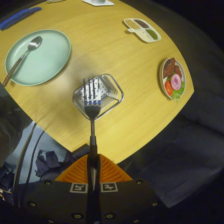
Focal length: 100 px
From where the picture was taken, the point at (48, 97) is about 0.249 metres away.
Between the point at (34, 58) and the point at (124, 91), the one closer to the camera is the point at (34, 58).
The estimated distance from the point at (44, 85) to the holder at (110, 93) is 0.199 metres.
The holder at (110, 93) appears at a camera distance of 0.303 metres.
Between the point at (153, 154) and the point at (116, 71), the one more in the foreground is the point at (116, 71).
